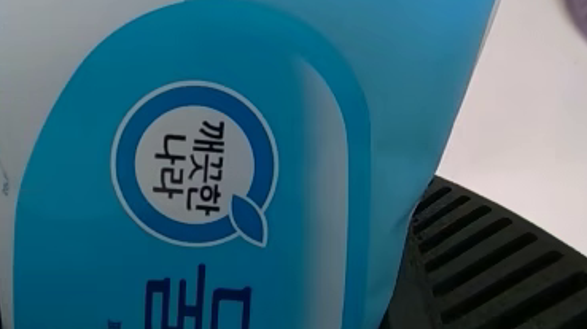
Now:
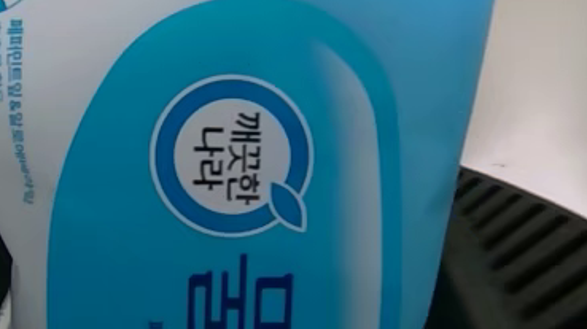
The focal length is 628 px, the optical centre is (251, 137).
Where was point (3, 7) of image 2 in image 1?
moved
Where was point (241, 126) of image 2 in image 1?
moved
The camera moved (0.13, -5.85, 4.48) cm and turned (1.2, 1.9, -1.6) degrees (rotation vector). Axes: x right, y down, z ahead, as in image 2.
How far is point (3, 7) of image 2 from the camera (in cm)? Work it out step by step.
In image 1: it moved, so can't triangulate
Depth by eye ≈ 7.3 cm
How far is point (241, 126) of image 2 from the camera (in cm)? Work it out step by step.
In image 1: it moved, so can't triangulate
Depth by eye ≈ 7.3 cm
